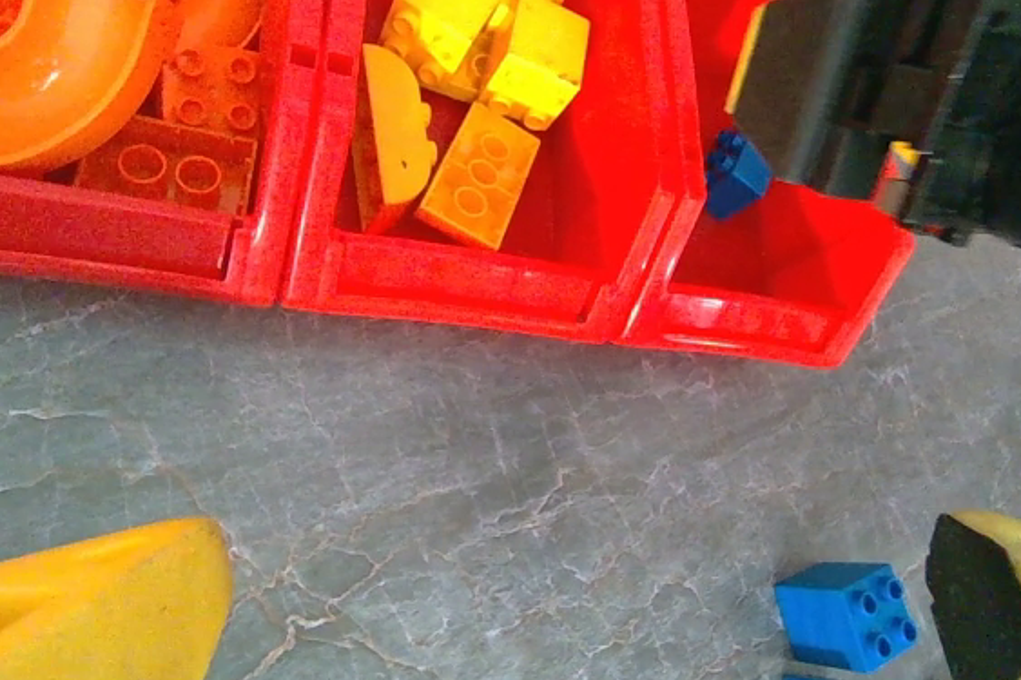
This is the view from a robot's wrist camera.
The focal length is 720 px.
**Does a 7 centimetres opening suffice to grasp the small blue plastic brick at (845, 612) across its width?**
Yes.

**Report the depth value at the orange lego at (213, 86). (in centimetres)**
24.0 centimetres.

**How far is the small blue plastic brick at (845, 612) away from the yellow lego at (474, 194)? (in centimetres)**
21.5 centimetres.

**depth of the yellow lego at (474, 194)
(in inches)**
10.5 inches.

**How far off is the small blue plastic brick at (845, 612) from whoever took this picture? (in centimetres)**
27.4 centimetres.

